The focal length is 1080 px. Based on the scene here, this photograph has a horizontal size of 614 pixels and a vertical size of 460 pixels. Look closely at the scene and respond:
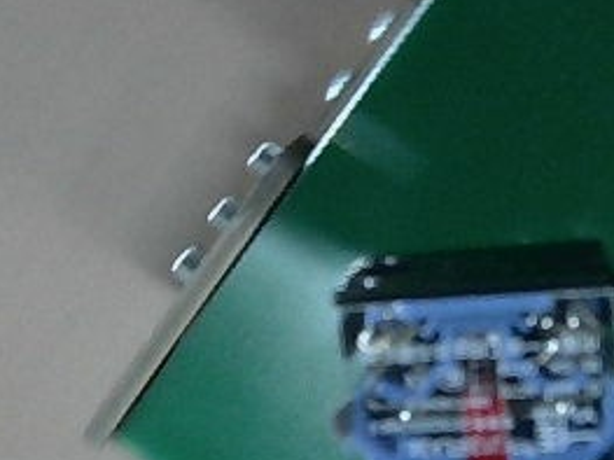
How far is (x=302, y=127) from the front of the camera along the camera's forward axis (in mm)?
291

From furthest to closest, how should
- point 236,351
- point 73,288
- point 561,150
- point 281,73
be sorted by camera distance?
point 73,288
point 281,73
point 236,351
point 561,150

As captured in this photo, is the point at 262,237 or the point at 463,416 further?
the point at 262,237

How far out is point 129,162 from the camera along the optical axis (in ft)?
0.989

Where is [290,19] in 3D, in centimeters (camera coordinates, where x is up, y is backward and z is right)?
(5.5, -28.5, -0.4)

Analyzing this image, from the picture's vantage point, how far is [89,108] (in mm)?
300

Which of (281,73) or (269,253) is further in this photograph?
(281,73)

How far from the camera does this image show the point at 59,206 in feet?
1.010

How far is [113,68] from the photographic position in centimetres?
29.6

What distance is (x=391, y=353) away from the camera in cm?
12.3

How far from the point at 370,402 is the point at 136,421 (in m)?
0.126

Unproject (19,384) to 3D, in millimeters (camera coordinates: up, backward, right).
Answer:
(-45, -323, -82)

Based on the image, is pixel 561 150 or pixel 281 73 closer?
pixel 561 150

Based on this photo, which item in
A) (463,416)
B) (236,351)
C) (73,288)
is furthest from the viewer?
(73,288)

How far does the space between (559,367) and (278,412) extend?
0.120 metres

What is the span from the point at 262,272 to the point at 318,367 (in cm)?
2.4

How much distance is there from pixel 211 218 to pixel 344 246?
8.5 cm

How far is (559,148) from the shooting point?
20.9cm

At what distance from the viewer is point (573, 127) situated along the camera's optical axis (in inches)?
8.16

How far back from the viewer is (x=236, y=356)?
23.1 centimetres

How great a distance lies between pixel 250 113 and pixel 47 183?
0.060m

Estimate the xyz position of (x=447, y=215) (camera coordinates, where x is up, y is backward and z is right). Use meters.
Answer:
(0.003, -0.216, 0.028)

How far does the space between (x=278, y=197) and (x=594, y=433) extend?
4.43 inches
